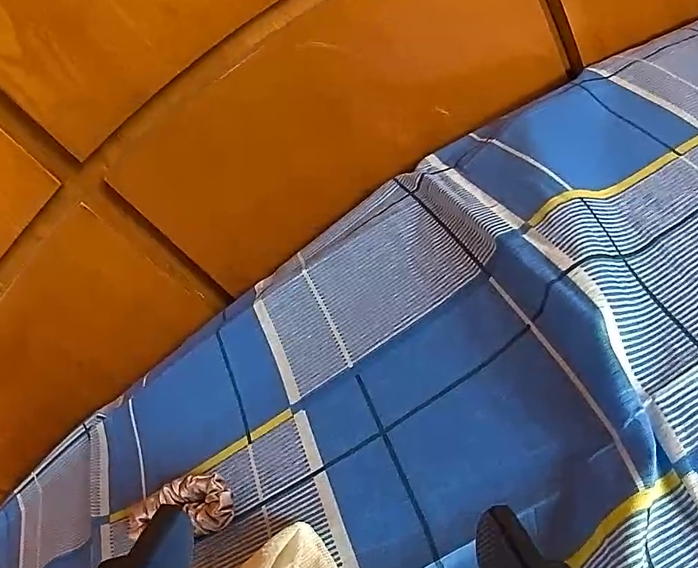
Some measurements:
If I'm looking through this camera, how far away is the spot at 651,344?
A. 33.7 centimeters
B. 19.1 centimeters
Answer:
B.
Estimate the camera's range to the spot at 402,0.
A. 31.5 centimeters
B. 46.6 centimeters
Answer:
A.
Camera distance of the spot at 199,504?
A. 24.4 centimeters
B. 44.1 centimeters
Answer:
A.
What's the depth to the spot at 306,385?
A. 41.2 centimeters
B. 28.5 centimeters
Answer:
B.
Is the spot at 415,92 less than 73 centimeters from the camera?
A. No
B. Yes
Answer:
B.
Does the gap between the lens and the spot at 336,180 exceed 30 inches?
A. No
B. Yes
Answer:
A.
